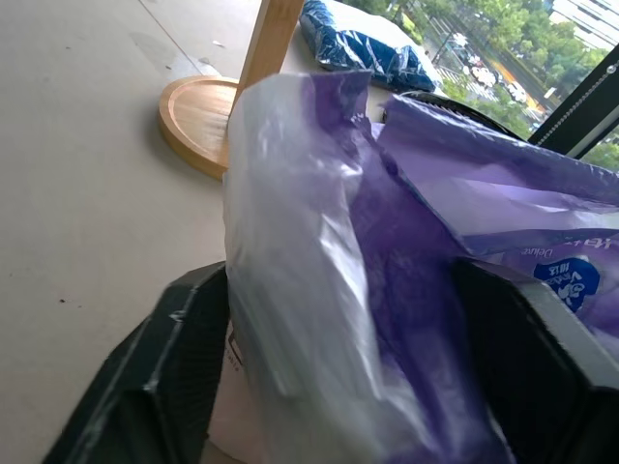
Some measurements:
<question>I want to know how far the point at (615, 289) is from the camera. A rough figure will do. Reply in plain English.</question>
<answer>The point at (615, 289) lies at roughly 0.11 m from the camera.</answer>
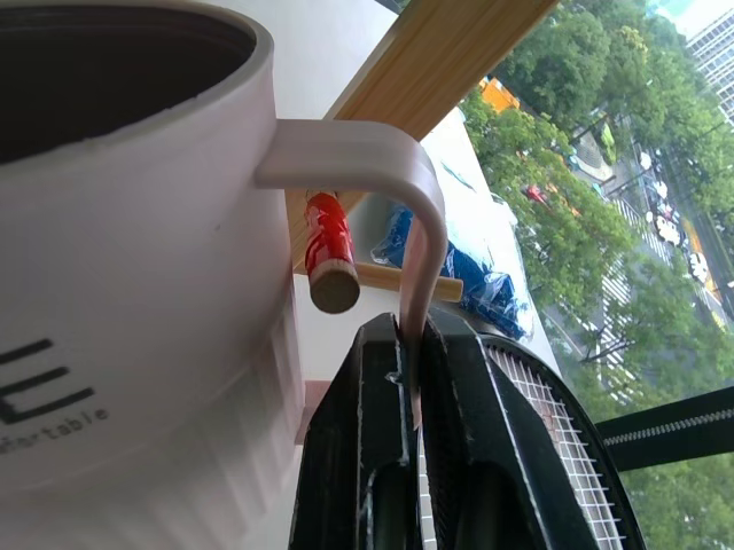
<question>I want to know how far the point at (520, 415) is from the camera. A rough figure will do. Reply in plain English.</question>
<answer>The point at (520, 415) lies at roughly 0.06 m from the camera.</answer>
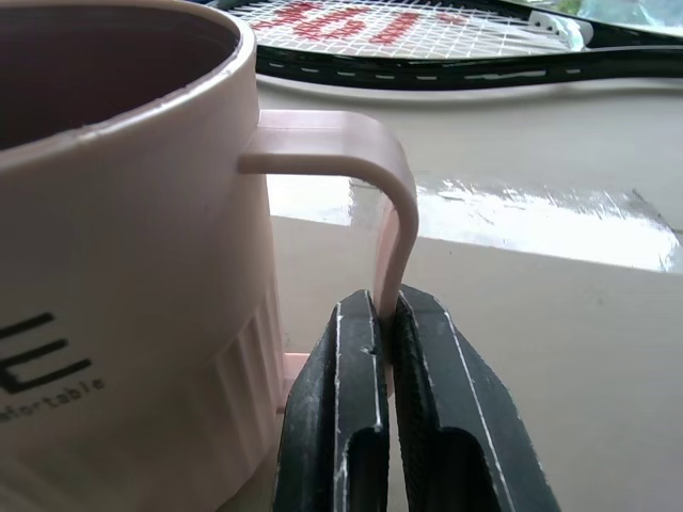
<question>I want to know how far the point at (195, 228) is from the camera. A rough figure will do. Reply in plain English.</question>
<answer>The point at (195, 228) lies at roughly 0.07 m from the camera.</answer>
